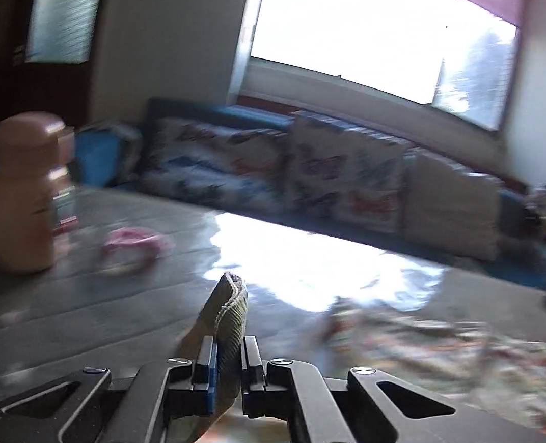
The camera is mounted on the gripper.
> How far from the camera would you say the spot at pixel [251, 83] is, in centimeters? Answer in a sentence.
Seen from the camera, the spot at pixel [251, 83] lies at a depth of 240.0 centimeters.
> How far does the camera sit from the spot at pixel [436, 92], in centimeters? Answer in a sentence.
Looking through the camera, the spot at pixel [436, 92] is about 258.3 centimeters away.
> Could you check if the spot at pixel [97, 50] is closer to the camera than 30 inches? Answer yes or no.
no
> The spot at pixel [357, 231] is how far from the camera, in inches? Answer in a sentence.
The estimated depth of the spot at pixel [357, 231] from the camera is 67.6 inches.
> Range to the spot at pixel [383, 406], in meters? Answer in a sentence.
Relative to the camera, the spot at pixel [383, 406] sits at a depth of 0.075 meters.
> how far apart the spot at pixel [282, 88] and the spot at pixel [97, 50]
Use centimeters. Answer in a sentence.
The 3D distance between the spot at pixel [282, 88] and the spot at pixel [97, 50] comes to 120.4 centimeters.
